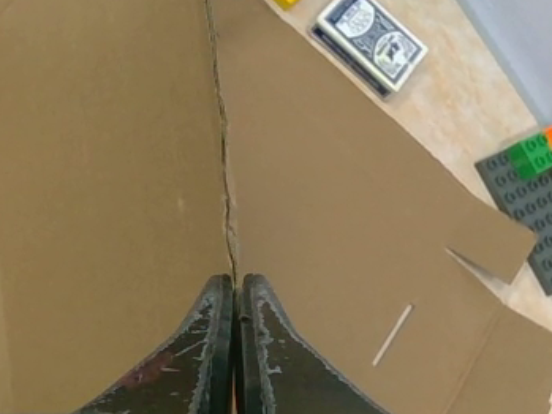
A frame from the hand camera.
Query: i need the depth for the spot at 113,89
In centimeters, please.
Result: ~23.6 cm
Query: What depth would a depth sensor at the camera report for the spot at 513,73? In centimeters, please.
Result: ~66.7 cm
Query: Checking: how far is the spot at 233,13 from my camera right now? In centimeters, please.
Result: ~54.5 cm
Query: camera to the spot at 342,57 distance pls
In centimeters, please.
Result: ~57.1 cm
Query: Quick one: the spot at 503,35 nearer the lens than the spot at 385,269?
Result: No
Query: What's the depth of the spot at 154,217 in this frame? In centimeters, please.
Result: ~21.3 cm
